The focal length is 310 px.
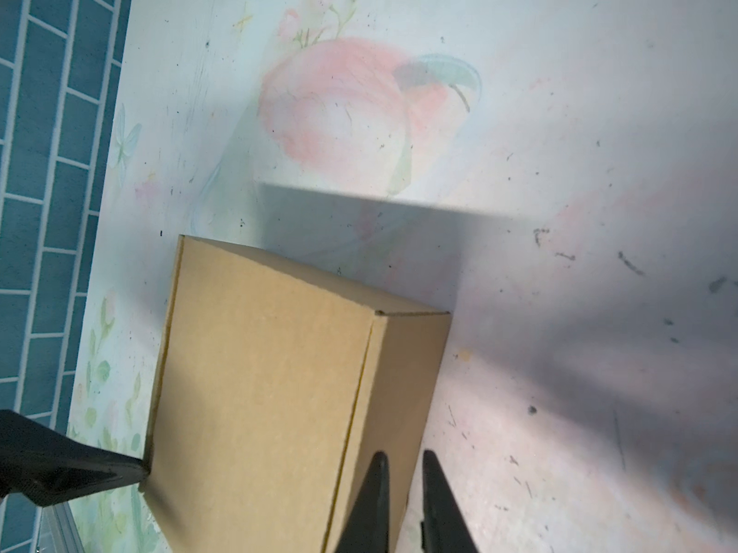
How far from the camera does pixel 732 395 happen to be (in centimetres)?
8.0

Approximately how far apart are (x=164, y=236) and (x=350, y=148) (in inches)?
10.22

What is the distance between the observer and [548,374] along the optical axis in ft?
0.363

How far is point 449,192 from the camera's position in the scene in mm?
145

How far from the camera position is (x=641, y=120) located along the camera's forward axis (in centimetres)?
10.1

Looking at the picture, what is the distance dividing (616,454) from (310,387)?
0.109 m

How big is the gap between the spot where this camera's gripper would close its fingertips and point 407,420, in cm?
3.4

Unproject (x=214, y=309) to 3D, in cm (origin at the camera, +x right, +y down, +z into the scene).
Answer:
(-7.4, 1.6, 15.9)

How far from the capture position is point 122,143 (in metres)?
0.462

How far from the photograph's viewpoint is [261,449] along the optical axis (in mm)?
132

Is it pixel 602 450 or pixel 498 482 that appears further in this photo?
pixel 498 482

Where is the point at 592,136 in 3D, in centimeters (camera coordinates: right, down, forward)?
(8.3, -4.9, 11.0)

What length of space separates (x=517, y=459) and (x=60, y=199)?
2.225 feet

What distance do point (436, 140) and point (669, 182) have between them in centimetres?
9.3

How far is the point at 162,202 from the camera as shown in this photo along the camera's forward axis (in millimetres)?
360

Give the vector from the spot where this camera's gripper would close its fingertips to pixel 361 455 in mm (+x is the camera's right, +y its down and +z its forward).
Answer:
(-11, 2, 12)

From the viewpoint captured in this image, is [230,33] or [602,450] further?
[230,33]

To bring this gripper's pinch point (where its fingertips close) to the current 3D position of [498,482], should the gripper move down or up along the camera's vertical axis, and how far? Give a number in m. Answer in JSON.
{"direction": "down", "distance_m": 0.024}

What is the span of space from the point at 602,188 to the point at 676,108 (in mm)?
30

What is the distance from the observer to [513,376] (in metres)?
0.118

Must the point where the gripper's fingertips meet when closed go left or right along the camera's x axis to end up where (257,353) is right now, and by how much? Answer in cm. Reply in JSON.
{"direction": "left", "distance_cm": 5.6}

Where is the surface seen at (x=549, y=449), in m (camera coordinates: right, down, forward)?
(0.068, 0.061, 0.108)

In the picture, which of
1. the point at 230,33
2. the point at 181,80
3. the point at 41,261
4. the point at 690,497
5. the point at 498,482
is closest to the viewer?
the point at 690,497

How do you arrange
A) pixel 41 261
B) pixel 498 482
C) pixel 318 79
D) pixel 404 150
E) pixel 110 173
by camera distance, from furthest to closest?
1. pixel 41 261
2. pixel 110 173
3. pixel 318 79
4. pixel 404 150
5. pixel 498 482

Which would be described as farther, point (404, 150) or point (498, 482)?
point (404, 150)

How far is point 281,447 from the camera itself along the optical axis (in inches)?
4.91

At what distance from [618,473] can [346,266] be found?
0.145 meters
